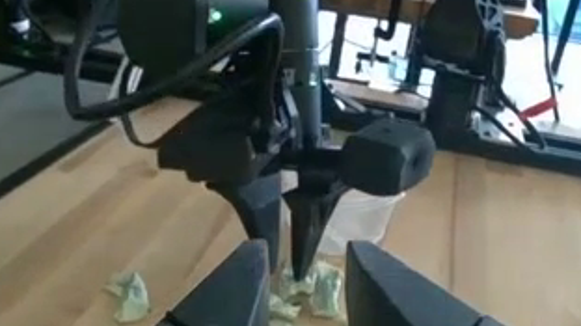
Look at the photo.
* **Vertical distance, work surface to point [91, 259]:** 0.0 cm
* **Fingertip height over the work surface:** 20.8 cm
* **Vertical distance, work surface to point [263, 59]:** 16.8 cm
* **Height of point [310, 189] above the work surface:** 9.4 cm
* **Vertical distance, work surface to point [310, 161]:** 10.8 cm
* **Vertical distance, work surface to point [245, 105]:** 14.5 cm
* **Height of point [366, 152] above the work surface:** 12.9 cm
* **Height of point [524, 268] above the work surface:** 0.0 cm
